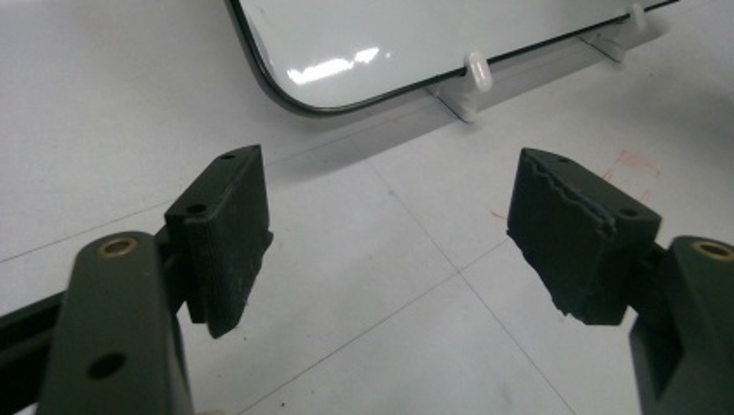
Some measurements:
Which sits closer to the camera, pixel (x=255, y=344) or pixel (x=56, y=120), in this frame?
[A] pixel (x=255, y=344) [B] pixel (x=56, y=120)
A
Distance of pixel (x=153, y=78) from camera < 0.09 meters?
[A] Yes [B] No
B
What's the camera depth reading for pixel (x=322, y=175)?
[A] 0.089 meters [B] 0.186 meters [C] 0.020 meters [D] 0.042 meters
B
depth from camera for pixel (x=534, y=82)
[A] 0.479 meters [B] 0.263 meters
B
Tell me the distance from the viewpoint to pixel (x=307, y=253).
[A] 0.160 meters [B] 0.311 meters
A
